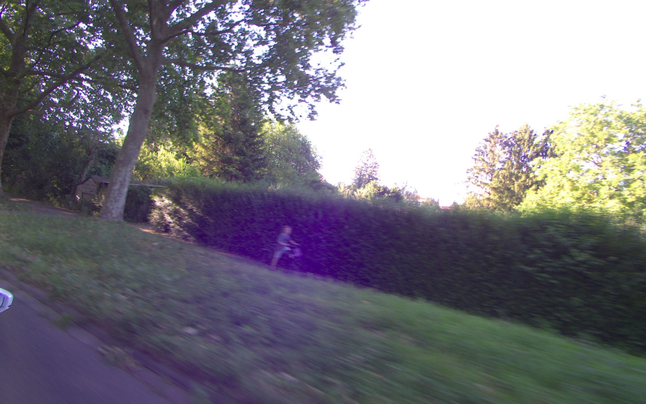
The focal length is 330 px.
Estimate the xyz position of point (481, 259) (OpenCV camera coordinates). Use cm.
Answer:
(421, 124, 886)

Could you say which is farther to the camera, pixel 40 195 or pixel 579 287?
pixel 40 195

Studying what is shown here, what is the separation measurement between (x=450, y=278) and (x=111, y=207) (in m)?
10.6

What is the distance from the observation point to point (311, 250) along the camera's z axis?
40.1 ft

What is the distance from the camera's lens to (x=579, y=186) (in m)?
34.9

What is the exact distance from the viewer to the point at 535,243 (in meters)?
8.38

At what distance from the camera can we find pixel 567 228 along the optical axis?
8.34 m

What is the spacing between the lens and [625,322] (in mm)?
7253

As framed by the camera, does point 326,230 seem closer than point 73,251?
No

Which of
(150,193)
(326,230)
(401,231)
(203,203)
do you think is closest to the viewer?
(401,231)

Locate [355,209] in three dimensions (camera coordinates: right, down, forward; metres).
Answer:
(1.02, -0.06, 10.87)

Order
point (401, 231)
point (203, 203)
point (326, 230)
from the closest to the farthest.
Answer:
point (401, 231) < point (326, 230) < point (203, 203)

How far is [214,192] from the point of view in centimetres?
1616

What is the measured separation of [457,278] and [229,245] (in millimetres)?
8728

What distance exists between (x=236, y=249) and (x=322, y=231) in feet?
13.6

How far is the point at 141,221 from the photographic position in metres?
19.7

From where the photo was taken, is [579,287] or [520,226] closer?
[579,287]

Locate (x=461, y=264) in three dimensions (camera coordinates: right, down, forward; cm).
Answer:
(375, 139, 909)

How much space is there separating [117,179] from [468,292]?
36.9ft

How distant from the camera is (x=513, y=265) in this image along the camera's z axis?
8524mm

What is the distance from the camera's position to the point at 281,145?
6592 centimetres

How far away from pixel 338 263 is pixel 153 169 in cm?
4102

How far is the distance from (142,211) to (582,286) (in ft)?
68.7
